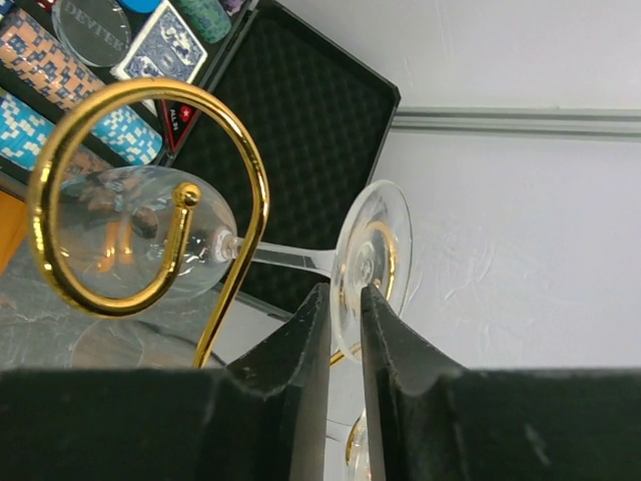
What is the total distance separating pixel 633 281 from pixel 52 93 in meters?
0.579

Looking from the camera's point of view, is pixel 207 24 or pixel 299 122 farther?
pixel 299 122

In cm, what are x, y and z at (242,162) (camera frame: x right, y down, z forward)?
(-8.4, -8.5, 47.9)

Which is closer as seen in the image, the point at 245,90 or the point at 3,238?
the point at 3,238

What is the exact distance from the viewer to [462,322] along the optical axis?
0.514 meters

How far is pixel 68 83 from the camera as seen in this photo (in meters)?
0.331

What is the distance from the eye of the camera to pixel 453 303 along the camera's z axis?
0.530 m

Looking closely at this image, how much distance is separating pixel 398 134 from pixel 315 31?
223mm

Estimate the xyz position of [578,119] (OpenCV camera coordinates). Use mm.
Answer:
(342, -160, 549)

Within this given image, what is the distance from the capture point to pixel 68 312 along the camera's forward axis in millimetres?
427

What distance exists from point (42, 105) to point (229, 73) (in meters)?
0.202

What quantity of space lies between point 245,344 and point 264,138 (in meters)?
0.291

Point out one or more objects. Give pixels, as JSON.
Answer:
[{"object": "wine glass", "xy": [119, 225]}]

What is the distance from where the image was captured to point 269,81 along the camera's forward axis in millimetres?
507

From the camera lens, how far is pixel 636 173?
0.505m

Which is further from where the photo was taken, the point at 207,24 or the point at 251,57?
the point at 251,57

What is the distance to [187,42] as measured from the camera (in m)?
0.425

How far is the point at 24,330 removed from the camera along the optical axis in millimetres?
396
